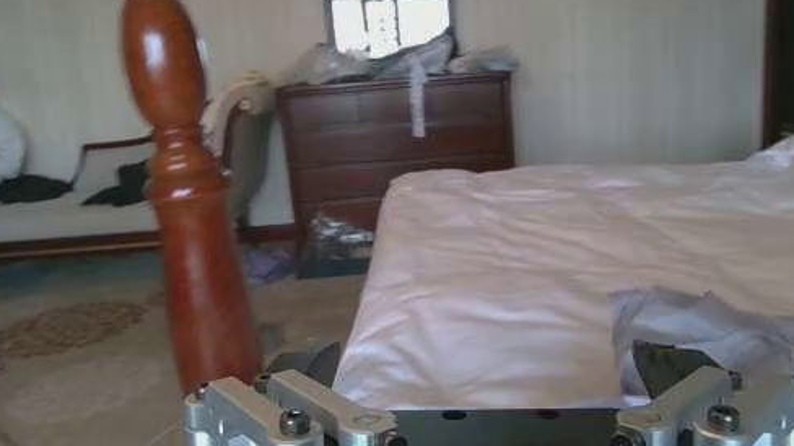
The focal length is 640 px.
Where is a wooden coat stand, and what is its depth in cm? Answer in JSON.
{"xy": [213, 336], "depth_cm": 71.5}
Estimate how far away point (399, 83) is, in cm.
320.3
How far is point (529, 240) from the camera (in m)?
1.131
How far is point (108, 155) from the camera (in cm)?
354.7
